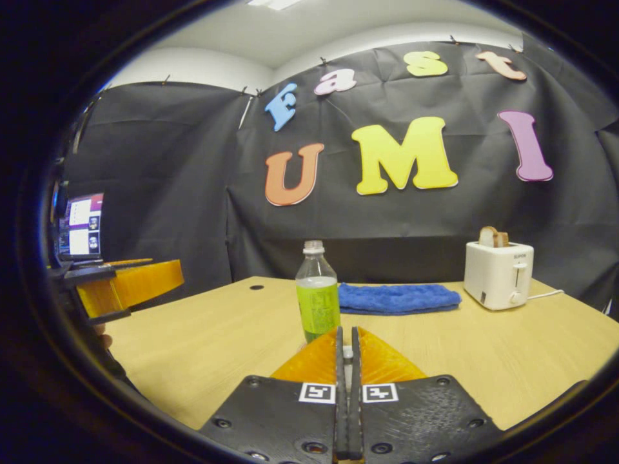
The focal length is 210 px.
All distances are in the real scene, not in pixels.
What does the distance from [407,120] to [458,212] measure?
0.412 meters

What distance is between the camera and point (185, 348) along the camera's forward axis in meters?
0.302

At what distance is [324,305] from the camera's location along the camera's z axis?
0.890 feet

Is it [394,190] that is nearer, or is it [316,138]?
[394,190]

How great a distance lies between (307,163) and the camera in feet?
2.792

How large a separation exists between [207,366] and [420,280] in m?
0.640

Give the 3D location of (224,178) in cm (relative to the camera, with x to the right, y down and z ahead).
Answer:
(-46.9, -33.5, 107.3)

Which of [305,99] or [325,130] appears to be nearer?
[325,130]

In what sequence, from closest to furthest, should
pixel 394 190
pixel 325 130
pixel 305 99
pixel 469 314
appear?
1. pixel 469 314
2. pixel 394 190
3. pixel 325 130
4. pixel 305 99

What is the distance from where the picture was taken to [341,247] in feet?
2.414

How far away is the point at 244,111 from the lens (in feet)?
3.757

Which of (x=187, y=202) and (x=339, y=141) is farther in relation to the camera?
(x=187, y=202)

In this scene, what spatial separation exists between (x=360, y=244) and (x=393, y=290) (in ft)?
0.731

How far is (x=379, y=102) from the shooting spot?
26.38 inches

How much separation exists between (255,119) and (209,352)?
1.291 meters

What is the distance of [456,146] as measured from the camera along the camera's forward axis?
19.74 inches

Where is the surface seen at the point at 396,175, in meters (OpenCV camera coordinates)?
(0.274, -0.216, 0.633)

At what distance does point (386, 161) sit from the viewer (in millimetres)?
654

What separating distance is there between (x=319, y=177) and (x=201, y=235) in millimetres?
640

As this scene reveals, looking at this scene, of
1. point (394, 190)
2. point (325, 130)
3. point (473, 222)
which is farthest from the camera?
point (325, 130)

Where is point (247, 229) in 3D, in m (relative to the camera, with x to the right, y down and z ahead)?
(-0.311, -0.022, 1.035)

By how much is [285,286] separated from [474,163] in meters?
0.796

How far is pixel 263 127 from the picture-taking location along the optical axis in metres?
1.056
